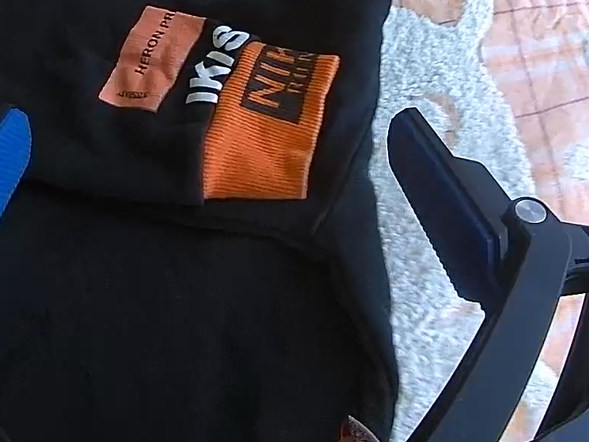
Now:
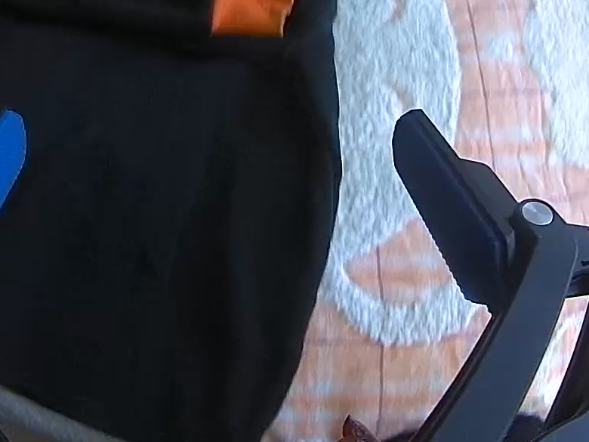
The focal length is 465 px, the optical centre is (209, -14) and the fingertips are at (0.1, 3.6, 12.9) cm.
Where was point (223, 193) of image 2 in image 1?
[245, 421]
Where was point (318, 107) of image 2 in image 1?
[365, 308]
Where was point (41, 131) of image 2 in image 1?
out of view
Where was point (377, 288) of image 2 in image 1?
out of view
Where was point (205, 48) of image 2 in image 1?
[198, 220]
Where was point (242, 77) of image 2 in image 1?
[255, 262]
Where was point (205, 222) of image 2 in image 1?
out of view
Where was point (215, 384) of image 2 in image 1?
out of view
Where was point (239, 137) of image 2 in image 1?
[259, 350]
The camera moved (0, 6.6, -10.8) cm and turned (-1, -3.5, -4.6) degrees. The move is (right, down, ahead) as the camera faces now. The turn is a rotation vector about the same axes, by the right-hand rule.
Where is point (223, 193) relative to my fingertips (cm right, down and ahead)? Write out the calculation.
In image 1: (245, 421)
Lens distortion: too large to triangulate
Depth ≈ 23.8 cm
Right of the camera ≈ 0.8 cm
Down from the camera ≈ 11.4 cm
Offset = (right, down, depth) - fingertips = (0.8, 11.4, 23.8) - (0.1, 3.6, 12.9) = (0.7, 7.8, 10.9) cm
Between the fingers? no
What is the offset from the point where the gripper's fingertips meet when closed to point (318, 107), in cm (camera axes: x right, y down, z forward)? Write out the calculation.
In image 1: (365, 308)
Lens distortion: too large to triangulate
Depth ≈ 25.4 cm
Right of the camera ≈ 6.2 cm
Down from the camera ≈ 6.9 cm
Offset = (right, down, depth) - fingertips = (6.2, 6.9, 25.4) - (0.1, 3.6, 12.9) = (6.1, 3.3, 12.5) cm
Between the fingers? no
